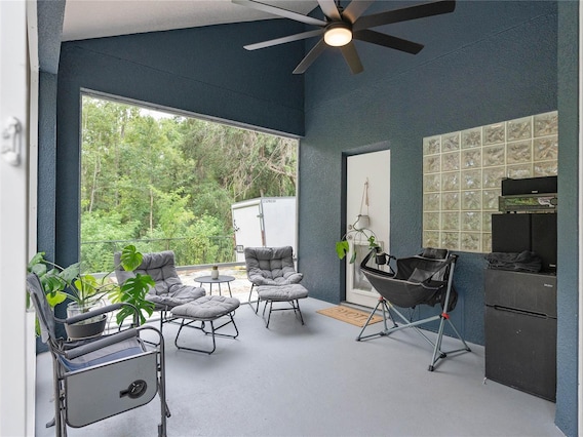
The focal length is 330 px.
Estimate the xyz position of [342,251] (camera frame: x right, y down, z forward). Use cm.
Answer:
(69, 45, 451)

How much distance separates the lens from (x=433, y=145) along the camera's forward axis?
3.65 m

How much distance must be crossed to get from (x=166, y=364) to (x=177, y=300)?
682 mm

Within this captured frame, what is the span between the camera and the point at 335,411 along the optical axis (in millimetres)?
2167

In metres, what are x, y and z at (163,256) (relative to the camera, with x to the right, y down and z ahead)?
(-1.47, 0.44, 3.87)

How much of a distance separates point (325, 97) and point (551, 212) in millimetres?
3477

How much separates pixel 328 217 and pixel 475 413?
10.4 ft

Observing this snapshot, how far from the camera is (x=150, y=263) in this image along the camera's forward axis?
376 cm

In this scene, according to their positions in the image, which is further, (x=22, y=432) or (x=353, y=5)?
(x=353, y=5)

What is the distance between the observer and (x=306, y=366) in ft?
9.23

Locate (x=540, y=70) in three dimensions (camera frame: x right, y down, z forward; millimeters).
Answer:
(2164, -1289, 2834)

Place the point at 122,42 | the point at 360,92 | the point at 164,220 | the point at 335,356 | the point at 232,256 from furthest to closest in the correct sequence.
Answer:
the point at 164,220 → the point at 232,256 → the point at 360,92 → the point at 122,42 → the point at 335,356

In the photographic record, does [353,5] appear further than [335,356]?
No

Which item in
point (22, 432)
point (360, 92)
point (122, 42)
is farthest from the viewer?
point (360, 92)

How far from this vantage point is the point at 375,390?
242 centimetres

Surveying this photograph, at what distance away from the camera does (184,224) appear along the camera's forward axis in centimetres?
851

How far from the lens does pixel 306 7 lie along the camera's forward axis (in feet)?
16.5

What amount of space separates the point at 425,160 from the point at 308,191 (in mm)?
2051

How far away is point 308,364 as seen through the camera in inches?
112

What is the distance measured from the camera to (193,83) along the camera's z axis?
424 cm

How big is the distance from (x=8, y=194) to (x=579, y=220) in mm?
2382

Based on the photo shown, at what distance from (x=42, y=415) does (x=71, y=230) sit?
1747 millimetres

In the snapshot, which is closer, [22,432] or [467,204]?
[22,432]
